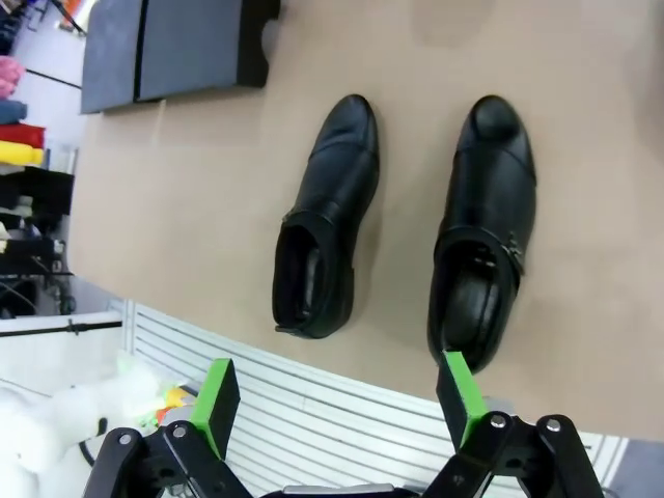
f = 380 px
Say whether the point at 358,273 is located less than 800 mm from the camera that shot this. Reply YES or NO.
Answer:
YES
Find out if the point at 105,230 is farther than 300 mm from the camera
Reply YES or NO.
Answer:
YES
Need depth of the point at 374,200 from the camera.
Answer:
421 mm
